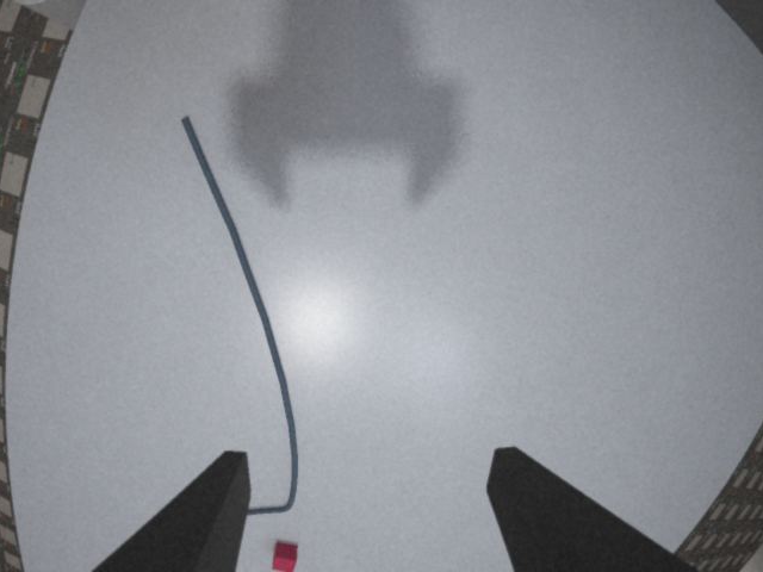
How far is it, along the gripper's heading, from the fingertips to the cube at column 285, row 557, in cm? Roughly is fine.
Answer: Roughly 17 cm
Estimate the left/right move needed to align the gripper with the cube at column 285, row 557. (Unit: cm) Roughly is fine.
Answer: Left by 5 cm
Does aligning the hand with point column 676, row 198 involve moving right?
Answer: Yes
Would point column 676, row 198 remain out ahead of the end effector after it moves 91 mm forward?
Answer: Yes
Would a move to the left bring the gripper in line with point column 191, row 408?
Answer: Yes
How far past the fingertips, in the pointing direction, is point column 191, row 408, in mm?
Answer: Roughly 177 mm
